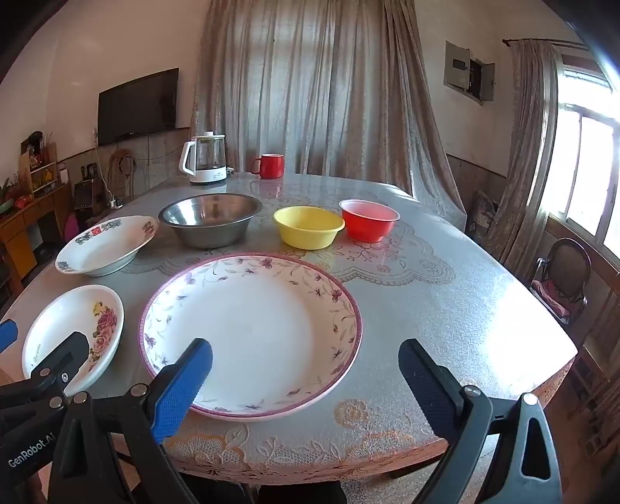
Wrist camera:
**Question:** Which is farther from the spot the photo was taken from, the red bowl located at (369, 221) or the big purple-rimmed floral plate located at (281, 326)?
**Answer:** the red bowl

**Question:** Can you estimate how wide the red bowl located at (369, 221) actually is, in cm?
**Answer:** about 9.0 centimetres

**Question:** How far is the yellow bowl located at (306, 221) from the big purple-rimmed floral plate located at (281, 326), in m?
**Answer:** about 0.241 metres

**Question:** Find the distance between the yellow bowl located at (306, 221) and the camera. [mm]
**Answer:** about 420 millimetres

